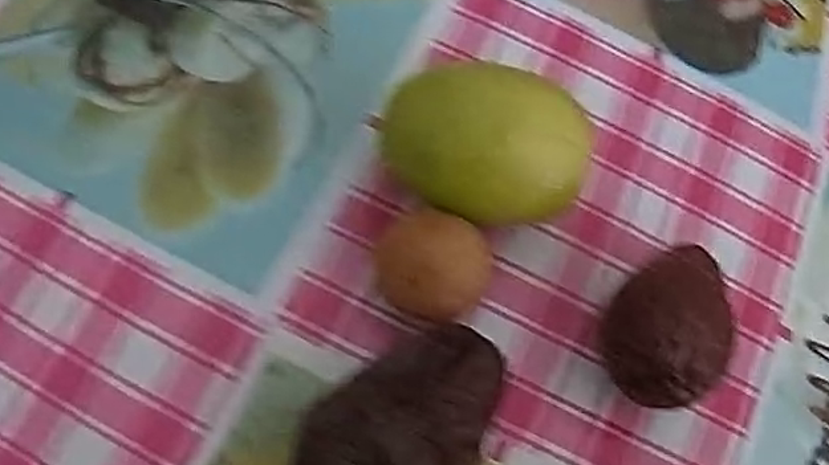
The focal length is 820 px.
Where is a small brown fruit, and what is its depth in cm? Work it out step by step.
Position in the image: (433, 262)
Endpoints: (378, 239), (485, 293)
Size in pixels = √((485 - 378)² + (293 - 239)²) = 120 px
Actual size ≈ 2.7 cm
Distance from the camera = focal length × actual size / size in pixels = 820 × 2.7 / 120 = 18.4 cm
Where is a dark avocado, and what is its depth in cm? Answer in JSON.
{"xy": [395, 445], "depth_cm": 15.3}
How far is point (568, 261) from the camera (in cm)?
20.6
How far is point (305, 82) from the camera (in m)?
0.223
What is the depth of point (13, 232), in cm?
20.0
